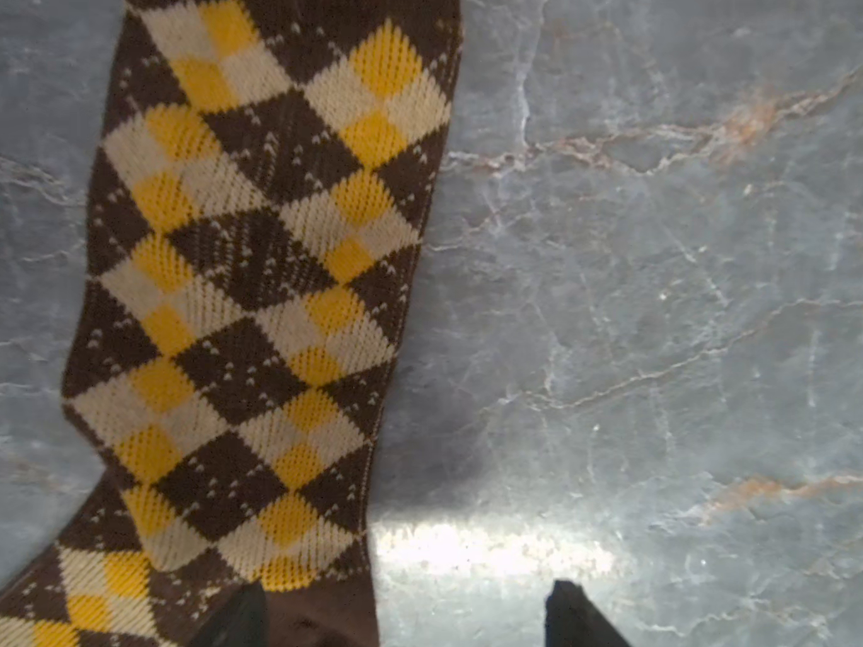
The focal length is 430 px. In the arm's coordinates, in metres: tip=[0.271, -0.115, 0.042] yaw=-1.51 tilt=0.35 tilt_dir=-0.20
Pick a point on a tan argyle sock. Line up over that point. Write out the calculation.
Tan argyle sock: at (280, 107)
Going straight down, the gripper lands at: (387, 535)
Gap right in the picture ≈ -0.026 m
Gap up in the picture ≈ 0.106 m
Picture right, in the arm's axes = (cos(yaw), sin(yaw)) = (cos(-1.51), sin(-1.51)) = (0.061, -0.998)
Picture up, in the arm's axes = (-sin(yaw), cos(yaw)) = (0.998, 0.061)
Move = gap right × picture right + gap up × picture up = -0.026 × (0.061, -0.998) + 0.106 × (0.998, 0.061) = (0.104, 0.032) m
Target = tip + move = (0.271, -0.115) + (0.104, 0.032) = (0.375, -0.083) m
Length of the move = √(0.104² + 0.032²) = 0.109 m
Lined up already (within 0.02 m)? 0.109 ≥ 0.02, so no
